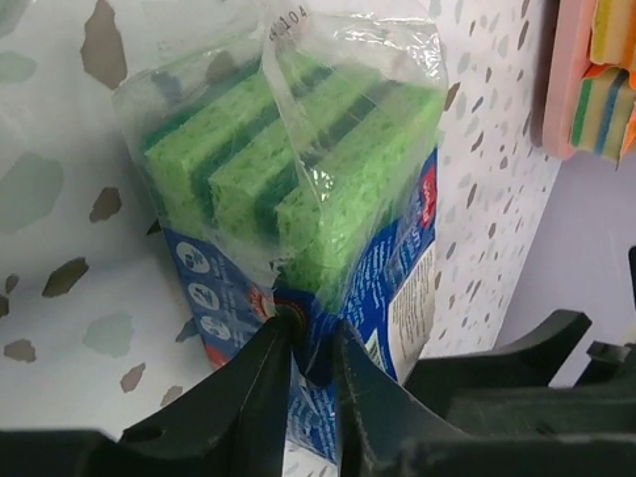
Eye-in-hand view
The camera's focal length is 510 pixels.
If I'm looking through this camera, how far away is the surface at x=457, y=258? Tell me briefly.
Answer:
Approximately 42.4 cm.
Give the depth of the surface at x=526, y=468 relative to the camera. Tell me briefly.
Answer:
The surface at x=526, y=468 sits about 3.2 cm away.
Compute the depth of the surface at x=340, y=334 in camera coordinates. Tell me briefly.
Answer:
Estimated at 12.6 cm.
